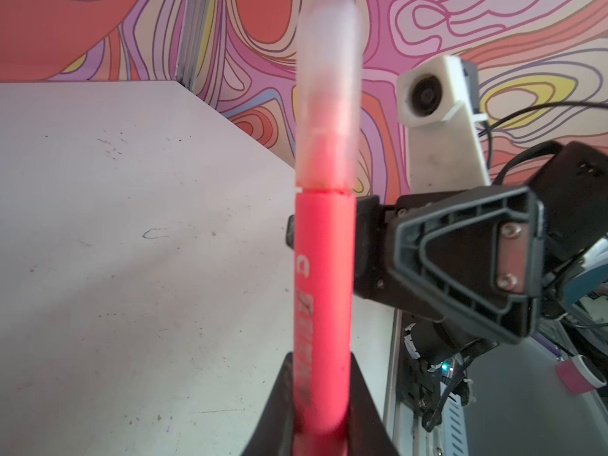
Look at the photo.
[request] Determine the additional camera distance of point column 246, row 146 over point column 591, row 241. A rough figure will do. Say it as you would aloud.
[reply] forty-five centimetres
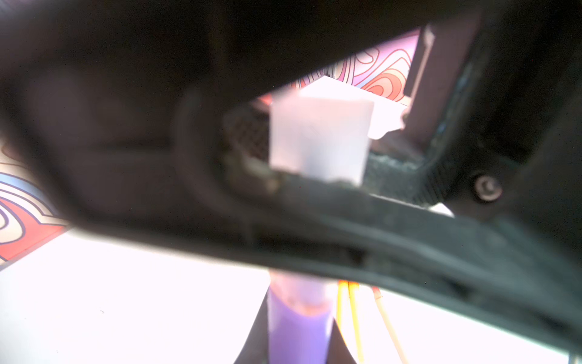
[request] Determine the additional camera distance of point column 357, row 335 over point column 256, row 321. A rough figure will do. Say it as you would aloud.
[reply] twenty-one centimetres
